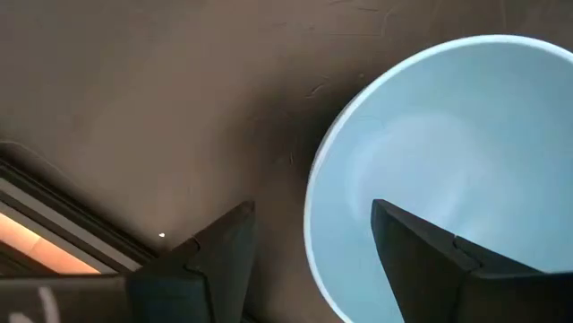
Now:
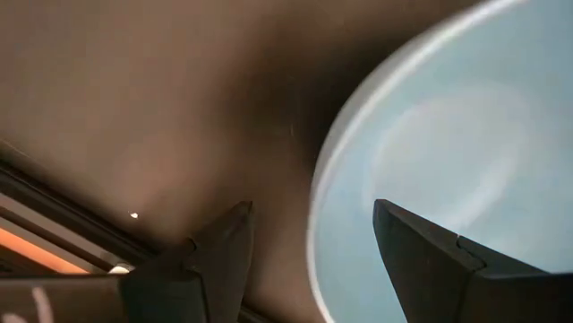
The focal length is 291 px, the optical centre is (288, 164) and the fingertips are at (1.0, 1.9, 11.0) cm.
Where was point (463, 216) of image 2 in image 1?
[438, 216]
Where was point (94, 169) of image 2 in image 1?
[132, 197]
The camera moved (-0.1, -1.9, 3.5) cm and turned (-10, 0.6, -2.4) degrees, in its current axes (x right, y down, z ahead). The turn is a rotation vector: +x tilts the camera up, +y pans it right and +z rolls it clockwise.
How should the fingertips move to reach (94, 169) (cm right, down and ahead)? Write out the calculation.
Match in image 1: (132, 197)
Lens distortion: small
Corrected for the turn = (132, 197) rotated by (10, -0.6, 2.4) degrees = (128, 139)
Disparity in x = 128 - 94 = 34 px
Pixels from centre = 128 - 288 = -160 px
Depth = (focal length · move right - pixels from centre · move ahead) / disparity = (291 · (-0.1) - (-160) · 3.5) / 34 = (-29.1 - (-560)) / 34 = 530.9 / 34 = 15.6 cm
Right of the camera ≈ -10.6 cm
Down from the camera ≈ 0.3 cm
From the fingertips = (right, down, depth) - fingertips = (-10.6, 0.3, 15.6) - (1.0, 1.9, 11.0) = (-11.6, -1.6, 4.6) cm
If I closed now, would that point be between the fingertips? no
